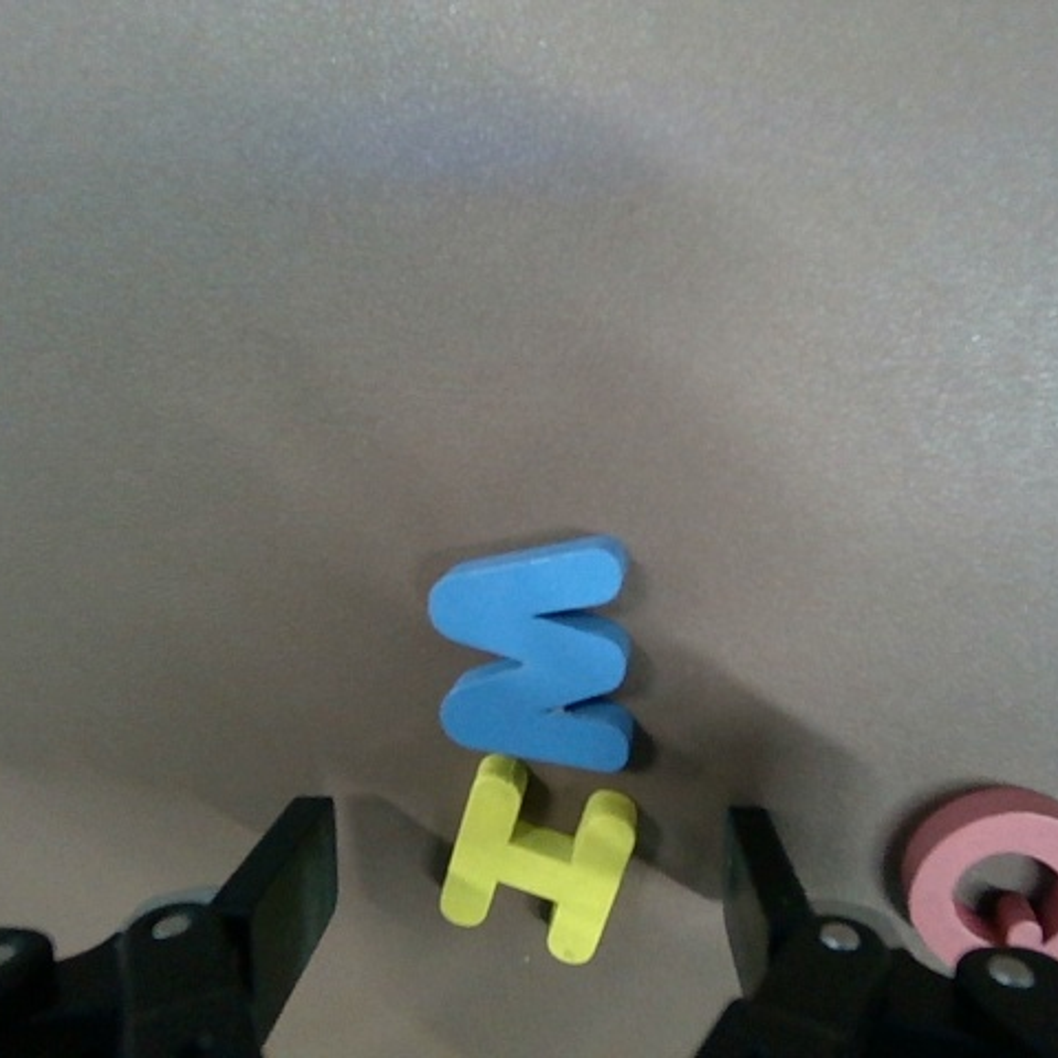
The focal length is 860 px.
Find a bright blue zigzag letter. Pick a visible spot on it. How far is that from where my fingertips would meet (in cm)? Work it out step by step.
Where the fingertips would meet: pixel (528, 861), depth ≈ 16.4 cm
Bright blue zigzag letter: pixel (538, 706), depth ≈ 14.0 cm
Forward = object depth - fingertip depth = 14.0 - 16.4 = -2.4 cm
Right of the fingertips ≈ 0.3 cm
Down from the fingertips ≈ -3.5 cm
Distance = √(forward² + right² + down²) = √((-2.4)² + 0.3² + (-3.5)²) = 4.3 cm
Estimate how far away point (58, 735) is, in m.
0.163
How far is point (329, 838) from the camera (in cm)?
15.1
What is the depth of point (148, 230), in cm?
13.5
